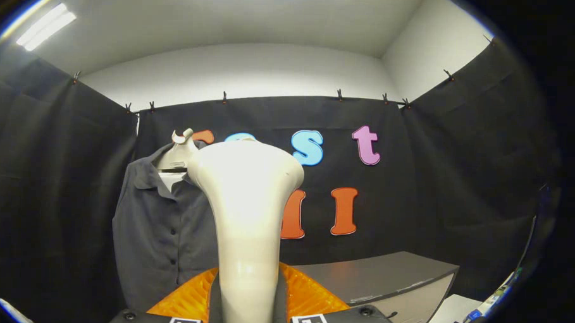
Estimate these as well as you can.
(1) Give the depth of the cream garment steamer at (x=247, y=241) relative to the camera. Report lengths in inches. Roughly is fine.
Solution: About 4 inches from the camera.
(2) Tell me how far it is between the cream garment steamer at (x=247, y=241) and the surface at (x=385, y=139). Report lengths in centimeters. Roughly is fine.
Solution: ~151 centimeters
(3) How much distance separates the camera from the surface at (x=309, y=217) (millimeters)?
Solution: Depth: 1206 millimeters.
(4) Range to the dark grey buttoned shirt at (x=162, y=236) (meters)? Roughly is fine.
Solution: Its depth is about 0.45 meters.
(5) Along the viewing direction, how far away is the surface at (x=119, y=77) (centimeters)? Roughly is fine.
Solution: Looks like 205 centimeters.
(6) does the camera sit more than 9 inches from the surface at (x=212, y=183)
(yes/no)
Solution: No
